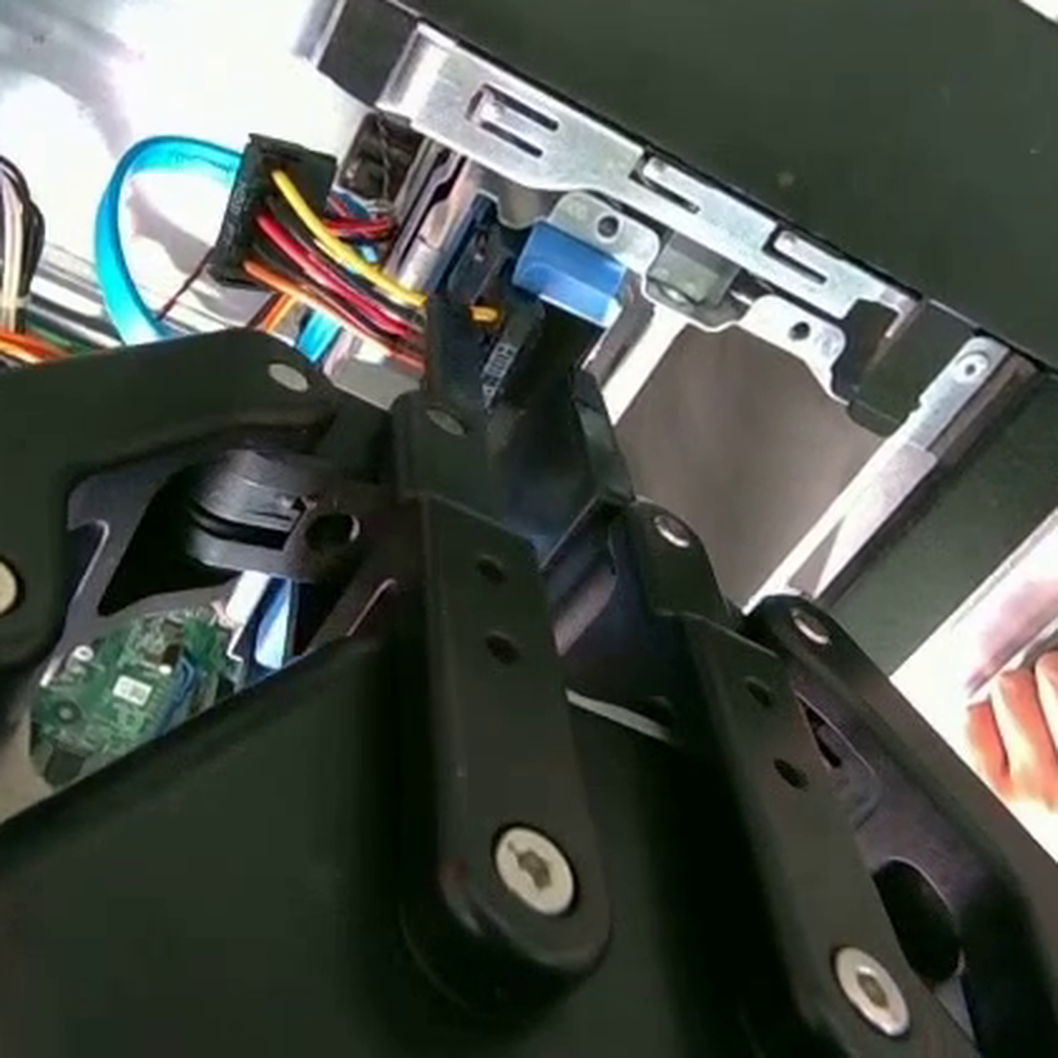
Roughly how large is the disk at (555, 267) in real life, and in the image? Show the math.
True size ≈ 1.6 cm
Edge pixels: (521, 250), (618, 298)
Size in pixels = sqrt((618 - 521)^2 + (298 - 250)^2) = 108 px
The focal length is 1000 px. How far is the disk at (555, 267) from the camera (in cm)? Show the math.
Depth = focal length * true size / size in pixels = 1000 * 1.6 / 108 = 14.8 cm
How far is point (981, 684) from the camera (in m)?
0.407
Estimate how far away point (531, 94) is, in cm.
12.9
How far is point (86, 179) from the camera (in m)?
0.307
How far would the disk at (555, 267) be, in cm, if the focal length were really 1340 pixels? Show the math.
Depth = focal length * true size / size in pixels = 1340 * 1.6 / 108 = 19.9 cm
